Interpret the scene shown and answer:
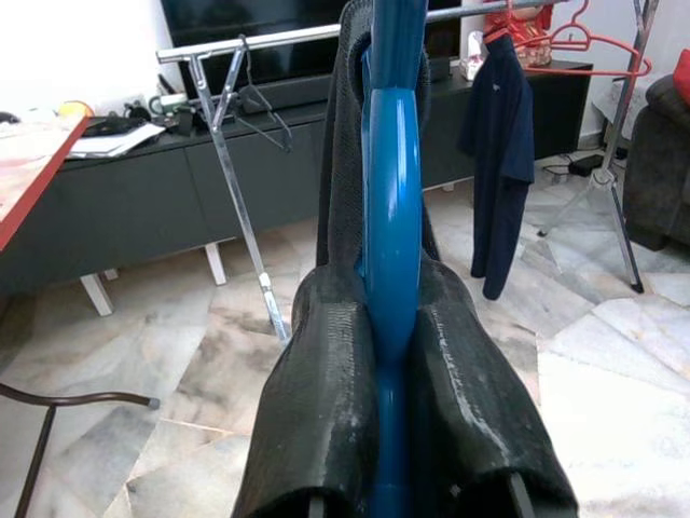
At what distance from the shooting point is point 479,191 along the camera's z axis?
113.5cm

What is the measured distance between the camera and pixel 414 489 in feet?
0.219

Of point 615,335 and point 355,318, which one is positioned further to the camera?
point 615,335

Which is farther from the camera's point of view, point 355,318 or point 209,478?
point 209,478

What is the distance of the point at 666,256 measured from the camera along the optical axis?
1353mm

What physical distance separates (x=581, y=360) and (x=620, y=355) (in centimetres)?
9.8

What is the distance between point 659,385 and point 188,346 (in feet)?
3.810

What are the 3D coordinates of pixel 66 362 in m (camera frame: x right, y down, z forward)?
(-0.752, 0.287, 1.185)

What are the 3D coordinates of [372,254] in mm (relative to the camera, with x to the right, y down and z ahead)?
(4, 0, 71)

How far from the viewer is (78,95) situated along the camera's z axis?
1.306 meters

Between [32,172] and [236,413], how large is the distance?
66.5 centimetres

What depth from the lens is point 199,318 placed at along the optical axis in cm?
128.6

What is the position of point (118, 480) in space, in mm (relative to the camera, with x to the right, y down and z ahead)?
(-469, 466, 908)

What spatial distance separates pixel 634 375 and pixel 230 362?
3.221 feet

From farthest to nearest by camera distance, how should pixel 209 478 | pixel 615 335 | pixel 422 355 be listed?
1. pixel 615 335
2. pixel 209 478
3. pixel 422 355

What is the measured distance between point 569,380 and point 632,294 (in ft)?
1.324

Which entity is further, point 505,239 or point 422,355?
point 505,239

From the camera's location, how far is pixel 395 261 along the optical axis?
0.069m

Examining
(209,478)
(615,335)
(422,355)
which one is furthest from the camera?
(615,335)

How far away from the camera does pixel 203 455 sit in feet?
3.077

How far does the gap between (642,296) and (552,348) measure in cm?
35.5

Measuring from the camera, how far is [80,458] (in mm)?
957

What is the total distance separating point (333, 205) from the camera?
0.116m
